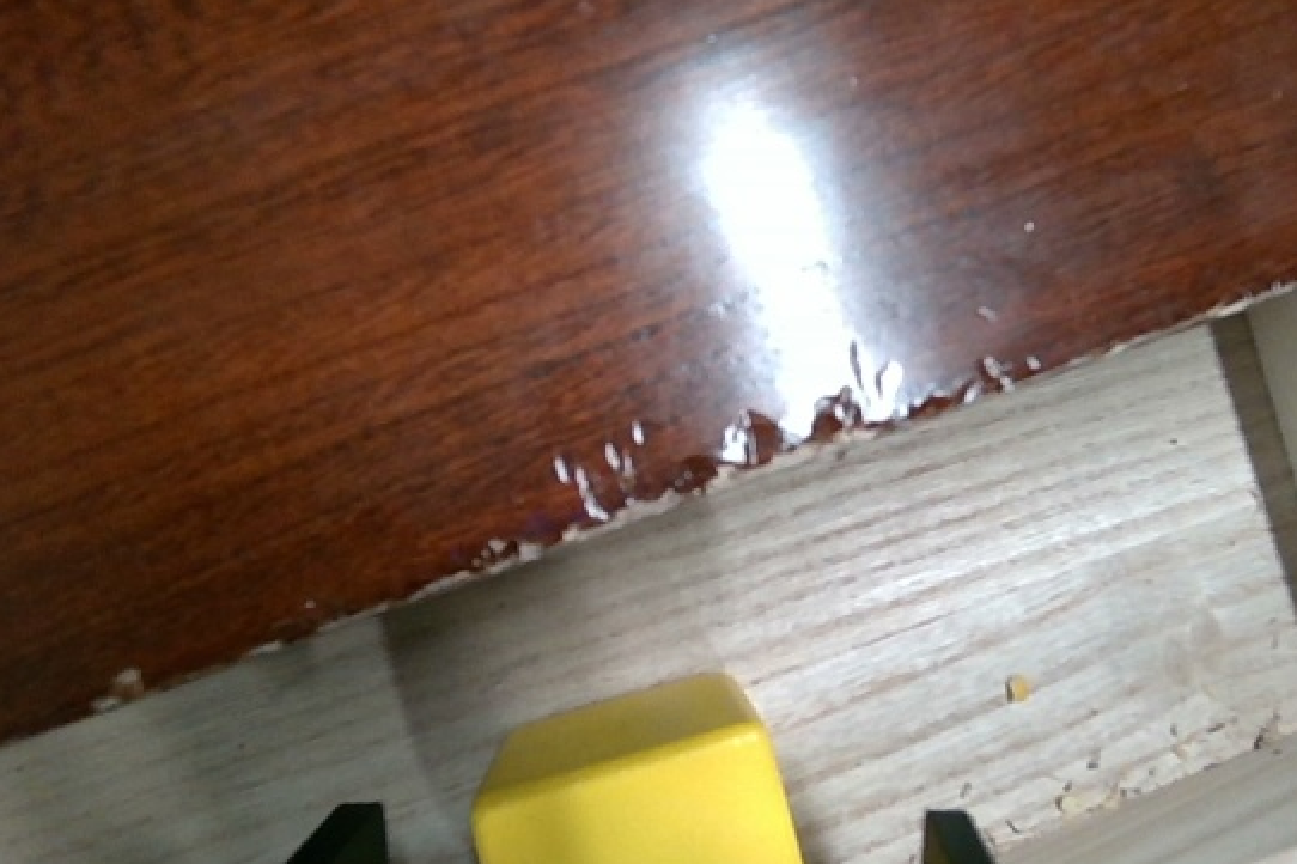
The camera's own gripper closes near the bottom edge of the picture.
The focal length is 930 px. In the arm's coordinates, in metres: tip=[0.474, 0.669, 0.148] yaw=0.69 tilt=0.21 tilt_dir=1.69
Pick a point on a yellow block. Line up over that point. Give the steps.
Yellow block: at (635, 841)
Going straight down, the gripper lands at: (662, 833)
Error right in the image ≈ -0.005 m
Error up in the image ≈ 0.004 m
Image right, in the arm's axes = (cos(yaw), sin(yaw)) = (cos(0.69), sin(0.69)) = (0.771, 0.637)
Image up, in the arm's axes = (-sin(yaw), cos(yaw)) = (-0.637, 0.771)
Move = error right · image right + error up · image up = -0.005 · (0.771, 0.637) + 0.004 · (-0.637, 0.771) = (-0.006, 0.000) m
Goal = tip + move = (0.474, 0.669) + (-0.006, 0.000) = (0.468, 0.669) m
Length of the move = √((-0.006)² + 0.000²) = 0.006 m
Lined up already (within 0.02 m)? 0.006 < 0.02, so yes
